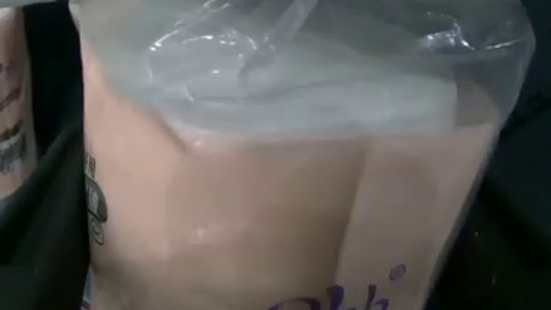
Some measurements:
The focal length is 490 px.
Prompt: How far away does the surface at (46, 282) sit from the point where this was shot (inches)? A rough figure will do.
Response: approx. 3 in

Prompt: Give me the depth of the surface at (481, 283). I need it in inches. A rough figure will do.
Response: approx. 4 in

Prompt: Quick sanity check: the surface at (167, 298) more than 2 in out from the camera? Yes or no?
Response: yes

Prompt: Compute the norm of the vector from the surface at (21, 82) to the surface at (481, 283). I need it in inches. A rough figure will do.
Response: approx. 11 in

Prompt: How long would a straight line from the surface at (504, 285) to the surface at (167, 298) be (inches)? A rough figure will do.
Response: approx. 2 in

